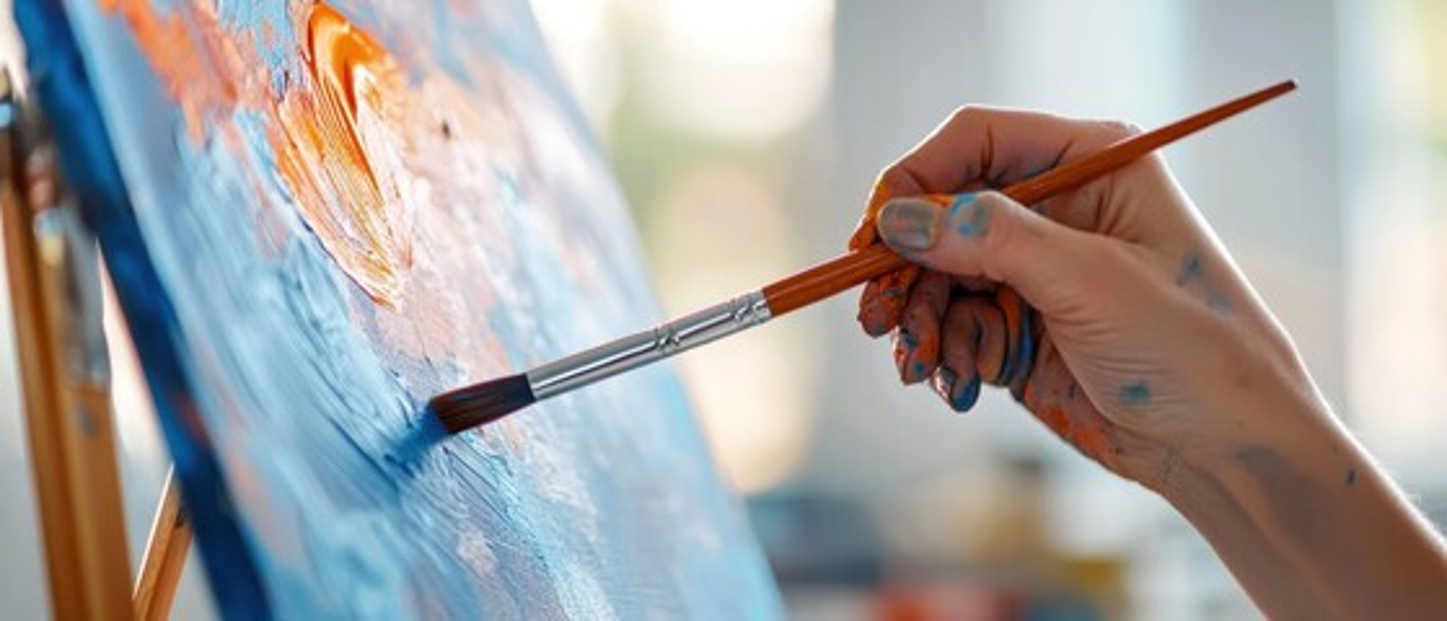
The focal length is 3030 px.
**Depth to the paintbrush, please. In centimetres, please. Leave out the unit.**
84.5

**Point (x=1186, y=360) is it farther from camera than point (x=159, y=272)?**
yep

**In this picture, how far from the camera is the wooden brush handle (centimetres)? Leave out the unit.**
87.9

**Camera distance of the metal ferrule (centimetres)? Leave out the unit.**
82.8

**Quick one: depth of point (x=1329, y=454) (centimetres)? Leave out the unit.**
92.7

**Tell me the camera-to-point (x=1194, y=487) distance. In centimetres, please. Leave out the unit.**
94.3

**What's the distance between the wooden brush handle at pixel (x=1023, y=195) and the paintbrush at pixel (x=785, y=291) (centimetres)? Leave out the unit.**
8.3

